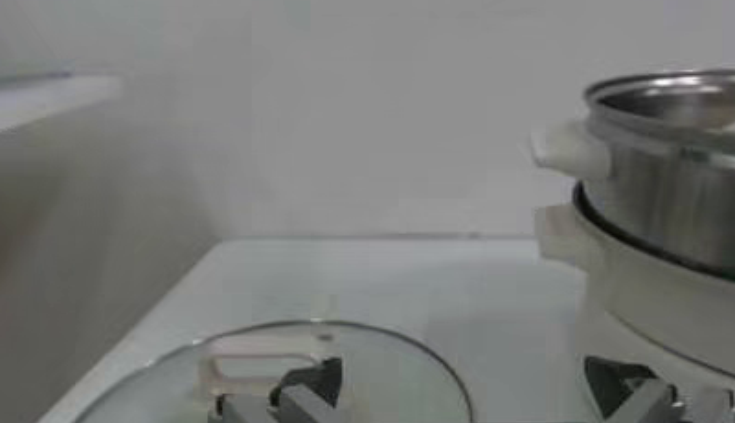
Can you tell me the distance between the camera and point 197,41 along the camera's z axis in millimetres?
719

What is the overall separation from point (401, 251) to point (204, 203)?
25.8 centimetres

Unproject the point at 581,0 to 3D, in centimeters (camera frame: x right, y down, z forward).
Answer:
(23.3, -22.8, 63.8)

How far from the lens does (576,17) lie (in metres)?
0.645

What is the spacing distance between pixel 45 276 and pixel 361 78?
0.509 m

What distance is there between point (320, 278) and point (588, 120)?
37.2 cm

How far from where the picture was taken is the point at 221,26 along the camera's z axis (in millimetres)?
709

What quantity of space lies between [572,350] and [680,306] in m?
0.202

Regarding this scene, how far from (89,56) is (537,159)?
0.590 metres

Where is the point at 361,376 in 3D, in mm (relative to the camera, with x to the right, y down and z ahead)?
(-4, 131, 483)

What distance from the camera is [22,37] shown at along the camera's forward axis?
74.8 centimetres

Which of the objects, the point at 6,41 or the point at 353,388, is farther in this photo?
the point at 6,41

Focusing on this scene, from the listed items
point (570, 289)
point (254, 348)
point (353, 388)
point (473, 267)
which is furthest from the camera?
point (473, 267)

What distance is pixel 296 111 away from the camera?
72.8 centimetres

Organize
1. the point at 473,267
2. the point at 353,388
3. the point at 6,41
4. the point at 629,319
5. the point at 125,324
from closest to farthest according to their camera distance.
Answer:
the point at 629,319 < the point at 353,388 < the point at 473,267 < the point at 6,41 < the point at 125,324

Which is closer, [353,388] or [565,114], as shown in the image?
[353,388]

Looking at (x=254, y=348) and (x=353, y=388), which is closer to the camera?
(x=254, y=348)

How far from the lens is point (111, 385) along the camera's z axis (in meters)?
0.501

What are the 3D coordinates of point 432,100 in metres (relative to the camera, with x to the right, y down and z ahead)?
(0.077, -0.128, 0.699)

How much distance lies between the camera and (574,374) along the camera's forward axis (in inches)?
18.29

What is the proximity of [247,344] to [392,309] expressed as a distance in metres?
0.201

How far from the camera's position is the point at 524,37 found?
66.0cm

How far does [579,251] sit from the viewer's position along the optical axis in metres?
0.371
